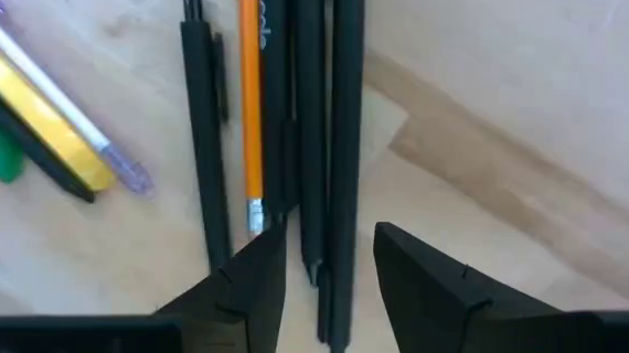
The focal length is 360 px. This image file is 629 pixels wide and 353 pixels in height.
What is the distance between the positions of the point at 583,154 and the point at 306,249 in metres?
0.097

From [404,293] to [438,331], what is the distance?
0.050 feet

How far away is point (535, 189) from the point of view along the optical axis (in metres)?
0.120

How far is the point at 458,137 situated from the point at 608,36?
0.049 meters

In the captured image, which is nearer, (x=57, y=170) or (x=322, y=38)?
(x=322, y=38)

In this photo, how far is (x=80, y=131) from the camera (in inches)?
5.70

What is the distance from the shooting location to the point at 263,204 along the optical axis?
5.39 inches

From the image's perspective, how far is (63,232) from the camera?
169 mm

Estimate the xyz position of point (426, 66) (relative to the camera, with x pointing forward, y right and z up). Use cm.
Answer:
(11.8, 3.6, 3.5)

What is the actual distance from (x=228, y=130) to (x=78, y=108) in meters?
0.068

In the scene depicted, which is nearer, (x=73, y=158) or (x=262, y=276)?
(x=262, y=276)

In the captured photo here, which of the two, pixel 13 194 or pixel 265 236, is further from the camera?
pixel 13 194

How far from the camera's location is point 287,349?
15.6cm

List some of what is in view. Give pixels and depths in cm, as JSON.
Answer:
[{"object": "orange pencil", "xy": [251, 105], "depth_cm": 12.8}]

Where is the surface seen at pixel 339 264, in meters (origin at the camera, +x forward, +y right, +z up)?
(0.135, 0.009, -0.033)

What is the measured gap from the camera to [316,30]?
11.9cm

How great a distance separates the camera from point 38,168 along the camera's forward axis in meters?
0.158

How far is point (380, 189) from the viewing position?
0.427ft
